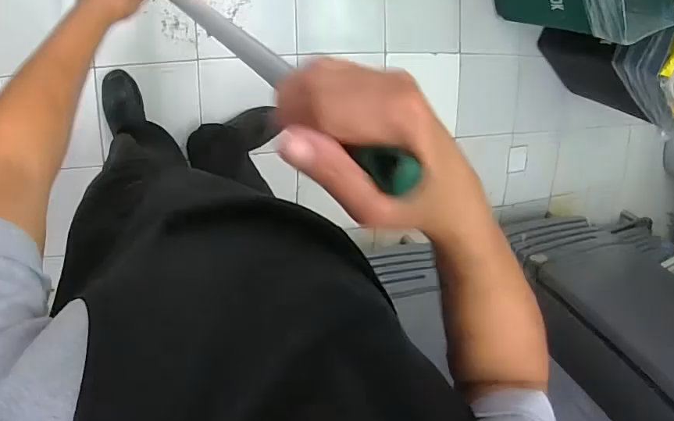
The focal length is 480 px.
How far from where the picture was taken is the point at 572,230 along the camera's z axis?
1768 mm

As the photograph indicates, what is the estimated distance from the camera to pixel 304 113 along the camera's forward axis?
265 millimetres

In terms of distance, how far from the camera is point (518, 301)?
36.8 cm

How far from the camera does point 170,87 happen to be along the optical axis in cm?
127.8

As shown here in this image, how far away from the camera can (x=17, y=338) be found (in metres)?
0.20

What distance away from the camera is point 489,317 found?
358 mm

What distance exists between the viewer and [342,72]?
27.0cm

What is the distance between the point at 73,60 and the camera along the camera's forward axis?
39.4cm

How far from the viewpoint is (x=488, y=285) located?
1.122ft
